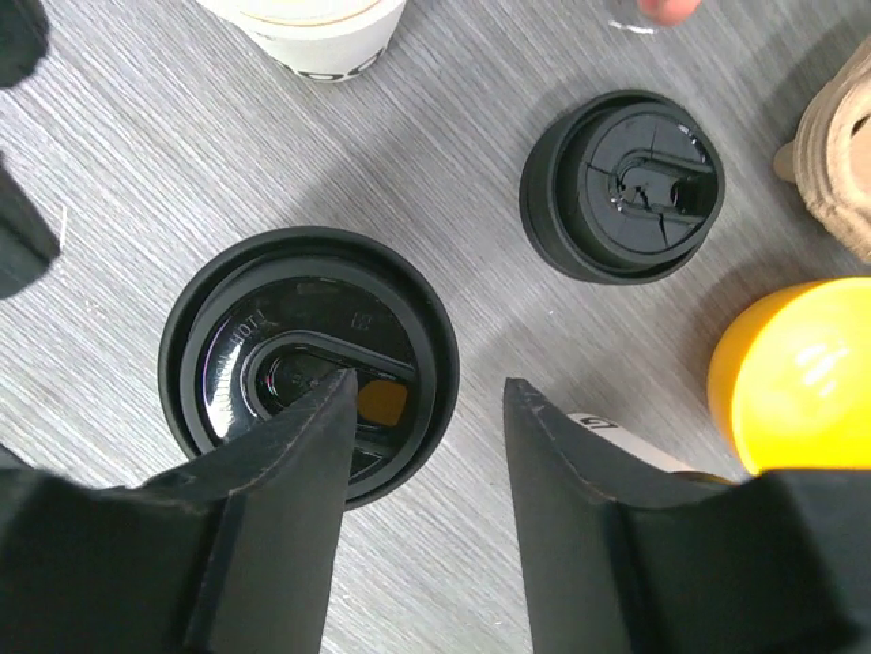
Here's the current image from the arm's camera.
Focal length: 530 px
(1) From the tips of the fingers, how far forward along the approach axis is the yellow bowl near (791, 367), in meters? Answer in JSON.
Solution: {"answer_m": 0.083}
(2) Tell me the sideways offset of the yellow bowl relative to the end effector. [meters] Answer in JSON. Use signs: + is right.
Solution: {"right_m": 0.191}
